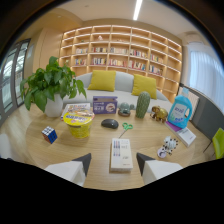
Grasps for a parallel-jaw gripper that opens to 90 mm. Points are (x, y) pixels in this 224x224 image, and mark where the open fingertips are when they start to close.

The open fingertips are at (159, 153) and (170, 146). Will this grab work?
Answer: No

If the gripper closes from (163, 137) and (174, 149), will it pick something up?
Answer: Yes

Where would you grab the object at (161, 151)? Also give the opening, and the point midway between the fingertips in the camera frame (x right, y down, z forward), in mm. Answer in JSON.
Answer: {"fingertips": [[162, 140], [177, 147]], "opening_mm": 82, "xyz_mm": [243, 133, 285]}

